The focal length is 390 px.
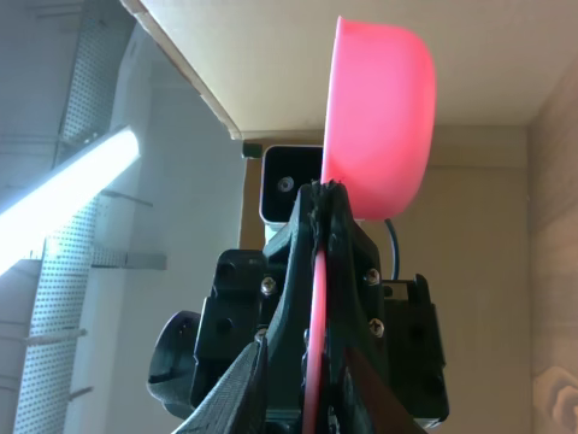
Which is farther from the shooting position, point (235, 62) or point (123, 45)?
point (123, 45)

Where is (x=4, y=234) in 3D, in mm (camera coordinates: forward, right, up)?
(1357, -970, -60)

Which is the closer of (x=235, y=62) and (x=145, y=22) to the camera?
(x=145, y=22)

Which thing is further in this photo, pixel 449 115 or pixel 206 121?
pixel 206 121

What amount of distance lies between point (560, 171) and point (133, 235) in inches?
80.82

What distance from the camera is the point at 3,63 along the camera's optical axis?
182.3 centimetres

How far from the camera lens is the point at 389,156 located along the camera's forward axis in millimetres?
112

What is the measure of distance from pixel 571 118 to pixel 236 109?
707 mm

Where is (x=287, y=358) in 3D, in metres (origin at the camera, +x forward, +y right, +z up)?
(0.115, 0.000, -0.042)

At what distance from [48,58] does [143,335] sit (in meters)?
1.43

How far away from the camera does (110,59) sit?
6.531 ft

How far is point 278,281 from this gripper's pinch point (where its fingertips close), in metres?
0.06

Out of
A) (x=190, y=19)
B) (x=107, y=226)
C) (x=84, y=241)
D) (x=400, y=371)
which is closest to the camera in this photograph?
(x=400, y=371)

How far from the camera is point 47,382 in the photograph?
1737 millimetres

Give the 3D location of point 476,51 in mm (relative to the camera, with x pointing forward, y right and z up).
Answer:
(683, 336, 297)

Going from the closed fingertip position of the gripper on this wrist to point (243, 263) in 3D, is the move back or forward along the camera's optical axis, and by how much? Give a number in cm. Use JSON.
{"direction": "forward", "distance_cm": 7.8}

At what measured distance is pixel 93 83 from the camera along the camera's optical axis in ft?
6.21

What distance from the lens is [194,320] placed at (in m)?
0.24

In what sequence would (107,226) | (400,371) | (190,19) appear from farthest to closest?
(107,226)
(190,19)
(400,371)

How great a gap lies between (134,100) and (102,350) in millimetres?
1330

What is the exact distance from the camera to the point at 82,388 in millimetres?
1895

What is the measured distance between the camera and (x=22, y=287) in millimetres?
1702

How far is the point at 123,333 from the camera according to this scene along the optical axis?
2128 mm

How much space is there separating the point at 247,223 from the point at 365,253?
3.046 feet

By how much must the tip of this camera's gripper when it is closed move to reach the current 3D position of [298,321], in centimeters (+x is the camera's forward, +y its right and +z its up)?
(1.4, -0.1, 0.6)

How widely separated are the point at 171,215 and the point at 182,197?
0.12m

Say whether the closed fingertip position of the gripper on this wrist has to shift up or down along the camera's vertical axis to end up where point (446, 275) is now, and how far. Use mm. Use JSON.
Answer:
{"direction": "down", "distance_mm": 104}
